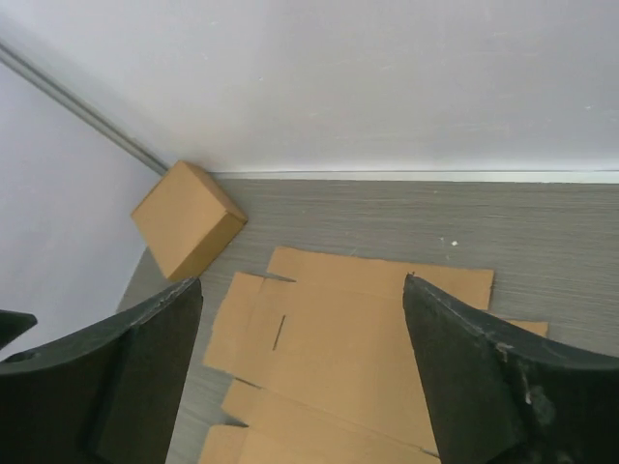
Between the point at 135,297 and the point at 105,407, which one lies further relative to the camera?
the point at 135,297

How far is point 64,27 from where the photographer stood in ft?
1.98

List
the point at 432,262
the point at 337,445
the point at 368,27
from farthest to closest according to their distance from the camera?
the point at 432,262 → the point at 337,445 → the point at 368,27

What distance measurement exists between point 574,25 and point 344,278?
16.64 inches

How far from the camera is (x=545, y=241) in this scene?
19.61 inches

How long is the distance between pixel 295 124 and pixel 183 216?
320mm

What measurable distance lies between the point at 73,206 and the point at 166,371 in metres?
0.86

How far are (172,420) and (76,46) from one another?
734mm

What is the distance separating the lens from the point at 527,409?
6.7cm

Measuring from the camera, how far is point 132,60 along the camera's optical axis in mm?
630

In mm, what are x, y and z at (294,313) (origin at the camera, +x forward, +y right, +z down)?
(638, -16, 130)

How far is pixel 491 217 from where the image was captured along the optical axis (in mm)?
547

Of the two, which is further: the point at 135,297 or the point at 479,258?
the point at 135,297

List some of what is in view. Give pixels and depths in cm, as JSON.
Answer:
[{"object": "finished brown cardboard box", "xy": [186, 218], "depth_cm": 79.4}]

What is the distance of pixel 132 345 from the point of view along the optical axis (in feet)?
0.30

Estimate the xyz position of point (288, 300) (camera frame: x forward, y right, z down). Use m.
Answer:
(0.656, -0.027, 0.110)

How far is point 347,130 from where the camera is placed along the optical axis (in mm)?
621

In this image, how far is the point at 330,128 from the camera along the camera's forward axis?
0.63 meters
